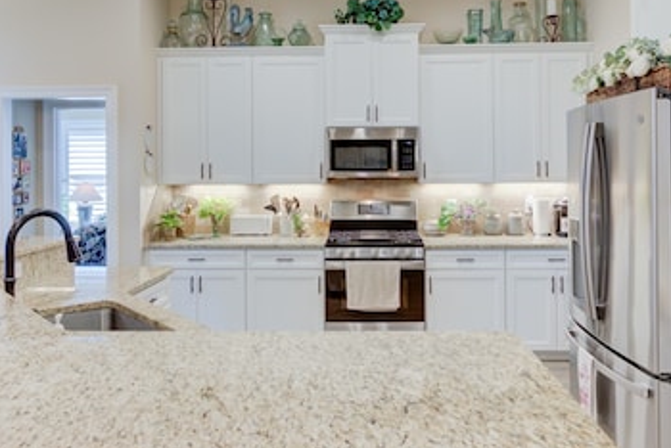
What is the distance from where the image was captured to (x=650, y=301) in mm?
2279

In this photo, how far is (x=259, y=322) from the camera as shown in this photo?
176 inches

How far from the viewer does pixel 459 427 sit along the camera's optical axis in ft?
3.38

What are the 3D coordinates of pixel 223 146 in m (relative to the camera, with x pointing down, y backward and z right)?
(-0.63, -4.70, -0.89)

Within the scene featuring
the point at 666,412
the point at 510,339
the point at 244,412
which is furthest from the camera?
the point at 666,412

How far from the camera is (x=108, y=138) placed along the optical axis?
4357mm

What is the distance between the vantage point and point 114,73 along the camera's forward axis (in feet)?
14.1

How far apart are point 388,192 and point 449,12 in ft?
5.27

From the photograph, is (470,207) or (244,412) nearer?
(244,412)

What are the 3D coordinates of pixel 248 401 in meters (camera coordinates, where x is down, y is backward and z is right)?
(0.33, -1.15, -0.16)

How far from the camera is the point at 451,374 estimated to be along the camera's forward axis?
128 cm

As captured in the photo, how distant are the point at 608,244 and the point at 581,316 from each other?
0.50 meters

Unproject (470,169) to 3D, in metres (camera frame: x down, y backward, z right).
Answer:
(-0.44, -4.62, 1.07)

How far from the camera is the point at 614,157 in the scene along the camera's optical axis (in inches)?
97.6

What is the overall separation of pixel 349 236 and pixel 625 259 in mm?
2477

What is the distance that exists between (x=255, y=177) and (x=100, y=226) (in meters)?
1.37

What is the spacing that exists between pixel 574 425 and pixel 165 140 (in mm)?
4213

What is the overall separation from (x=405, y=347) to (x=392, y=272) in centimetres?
284

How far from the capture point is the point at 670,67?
2.21 meters

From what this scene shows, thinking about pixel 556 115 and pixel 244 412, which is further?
pixel 556 115

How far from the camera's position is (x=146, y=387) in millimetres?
1214

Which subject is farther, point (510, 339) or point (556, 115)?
point (556, 115)

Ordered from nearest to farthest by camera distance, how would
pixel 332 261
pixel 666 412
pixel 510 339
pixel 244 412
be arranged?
1. pixel 244 412
2. pixel 510 339
3. pixel 666 412
4. pixel 332 261
